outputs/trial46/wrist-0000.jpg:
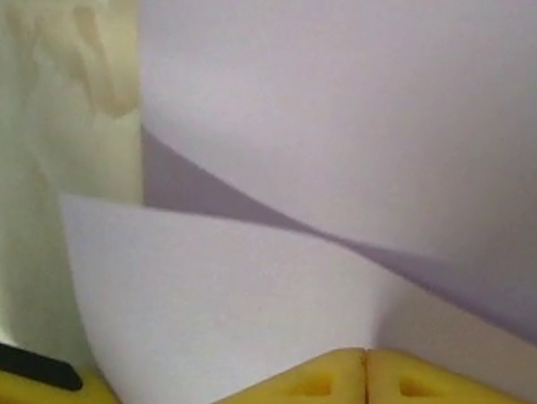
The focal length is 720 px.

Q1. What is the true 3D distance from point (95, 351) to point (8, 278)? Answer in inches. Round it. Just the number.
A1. 2

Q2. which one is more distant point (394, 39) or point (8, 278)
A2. point (8, 278)

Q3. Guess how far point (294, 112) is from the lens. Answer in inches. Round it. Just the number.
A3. 4

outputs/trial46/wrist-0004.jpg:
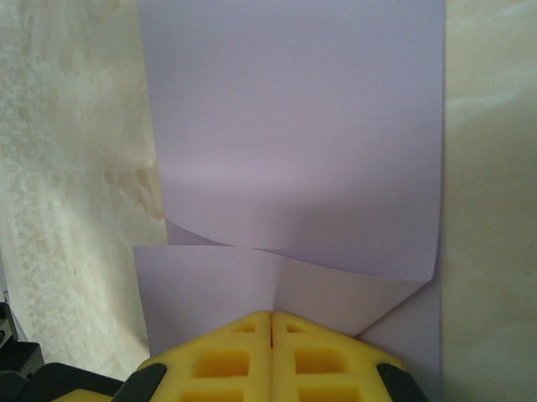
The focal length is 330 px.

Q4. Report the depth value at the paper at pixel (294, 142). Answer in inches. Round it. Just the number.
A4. 3

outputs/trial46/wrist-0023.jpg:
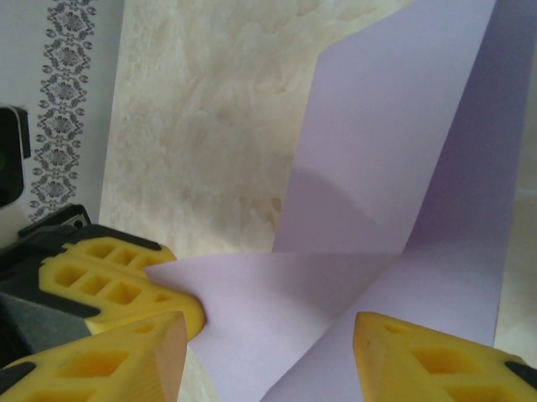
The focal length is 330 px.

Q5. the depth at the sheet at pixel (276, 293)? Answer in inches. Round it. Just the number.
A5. 4

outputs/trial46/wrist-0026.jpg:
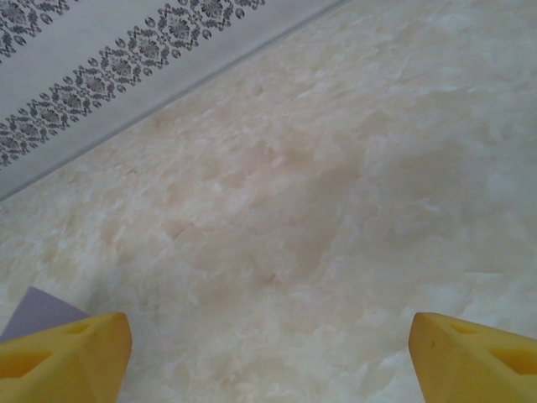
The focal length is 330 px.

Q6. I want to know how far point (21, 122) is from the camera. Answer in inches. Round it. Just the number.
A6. 23

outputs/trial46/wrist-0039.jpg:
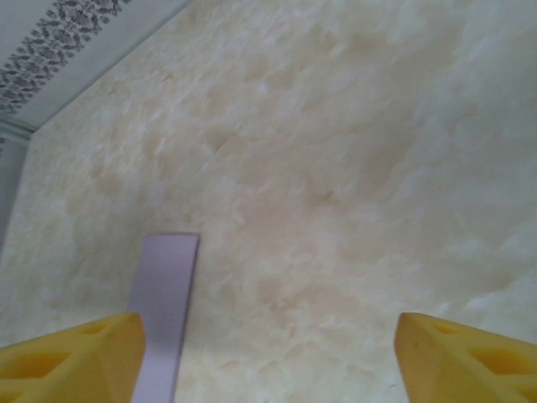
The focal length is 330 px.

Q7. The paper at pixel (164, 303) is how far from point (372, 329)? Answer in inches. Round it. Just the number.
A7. 8

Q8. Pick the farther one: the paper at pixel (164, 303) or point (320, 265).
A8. paper at pixel (164, 303)

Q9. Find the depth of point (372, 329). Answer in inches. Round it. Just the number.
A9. 8

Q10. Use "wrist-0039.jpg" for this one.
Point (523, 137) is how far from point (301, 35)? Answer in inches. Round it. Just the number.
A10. 8

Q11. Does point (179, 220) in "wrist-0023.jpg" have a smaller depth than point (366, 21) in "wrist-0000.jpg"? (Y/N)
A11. N

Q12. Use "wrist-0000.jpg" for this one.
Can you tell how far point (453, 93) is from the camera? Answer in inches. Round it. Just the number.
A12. 3

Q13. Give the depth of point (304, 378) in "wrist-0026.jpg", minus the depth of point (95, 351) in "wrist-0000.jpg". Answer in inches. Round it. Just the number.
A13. 3

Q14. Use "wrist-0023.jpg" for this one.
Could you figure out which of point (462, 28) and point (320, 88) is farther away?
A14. point (320, 88)

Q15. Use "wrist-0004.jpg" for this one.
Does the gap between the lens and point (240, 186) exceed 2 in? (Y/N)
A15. Y

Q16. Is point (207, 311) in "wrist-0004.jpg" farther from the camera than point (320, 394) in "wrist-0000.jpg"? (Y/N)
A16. Y

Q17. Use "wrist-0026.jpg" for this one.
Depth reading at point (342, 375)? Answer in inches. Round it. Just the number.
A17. 9

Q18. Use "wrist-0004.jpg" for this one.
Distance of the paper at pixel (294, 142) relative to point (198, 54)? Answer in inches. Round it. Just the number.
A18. 2

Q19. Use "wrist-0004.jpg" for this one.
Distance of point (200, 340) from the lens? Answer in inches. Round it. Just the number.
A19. 3

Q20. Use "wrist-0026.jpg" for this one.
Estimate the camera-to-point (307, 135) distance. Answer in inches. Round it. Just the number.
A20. 14

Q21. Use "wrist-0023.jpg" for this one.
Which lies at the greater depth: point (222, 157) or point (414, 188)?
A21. point (222, 157)

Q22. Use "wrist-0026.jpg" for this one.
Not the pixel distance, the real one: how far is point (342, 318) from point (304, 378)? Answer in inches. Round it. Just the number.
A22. 2

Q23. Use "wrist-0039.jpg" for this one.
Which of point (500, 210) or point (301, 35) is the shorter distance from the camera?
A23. point (500, 210)

